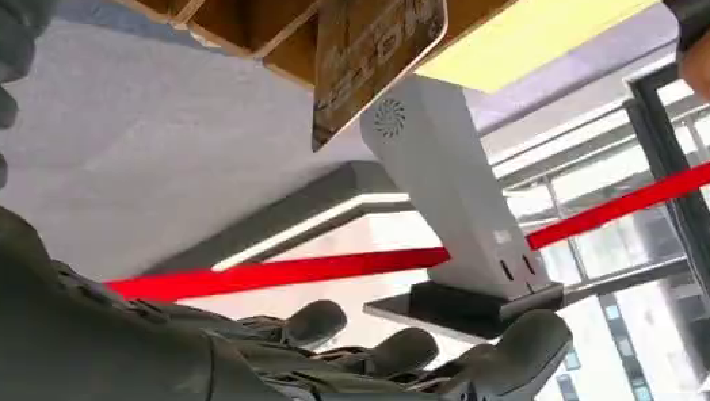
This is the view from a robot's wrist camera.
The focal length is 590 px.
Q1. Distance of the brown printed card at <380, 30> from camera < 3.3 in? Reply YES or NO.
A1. NO.

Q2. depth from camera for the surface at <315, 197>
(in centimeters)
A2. 359.1 cm.

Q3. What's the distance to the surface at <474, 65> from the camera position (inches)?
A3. 21.8 in.

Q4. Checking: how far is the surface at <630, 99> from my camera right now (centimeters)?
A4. 314.2 cm.

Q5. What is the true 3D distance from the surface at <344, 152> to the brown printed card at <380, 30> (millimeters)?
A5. 3286 mm.

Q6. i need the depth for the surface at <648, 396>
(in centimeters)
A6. 325.9 cm.

